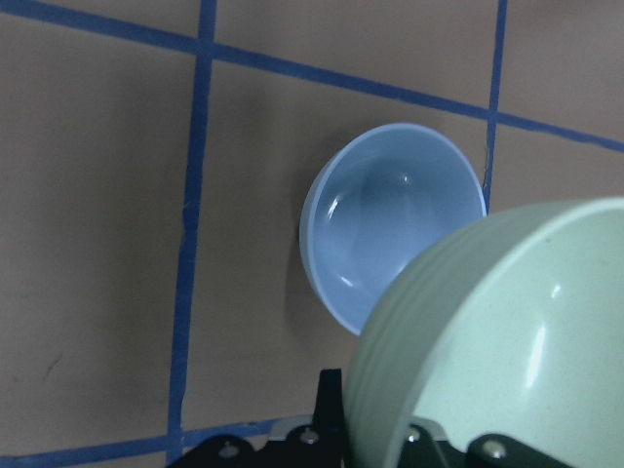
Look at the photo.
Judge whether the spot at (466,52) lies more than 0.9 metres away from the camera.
No
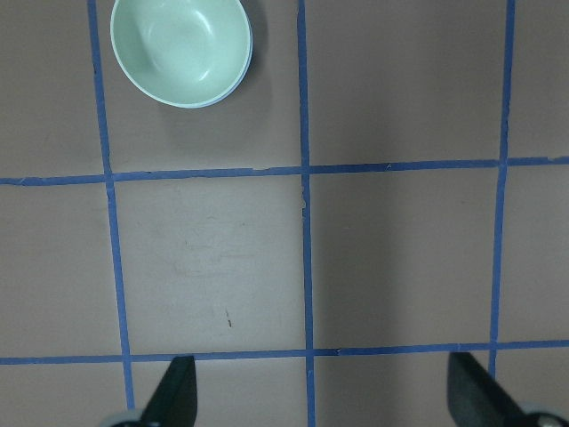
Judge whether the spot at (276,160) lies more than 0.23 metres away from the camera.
Yes
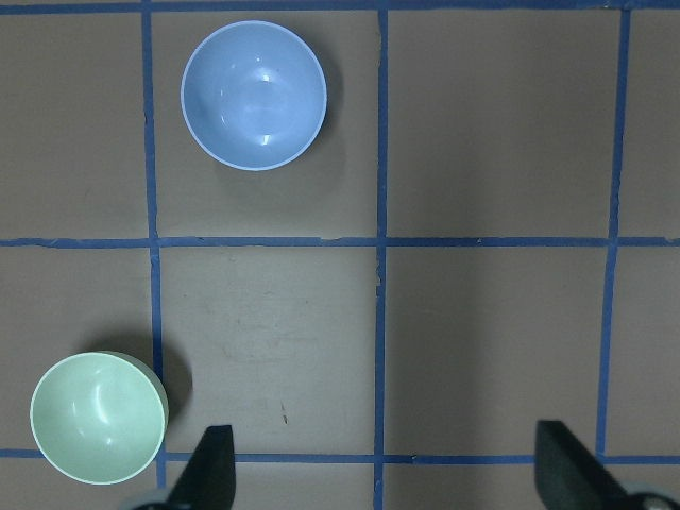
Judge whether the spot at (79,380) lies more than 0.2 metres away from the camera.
Yes
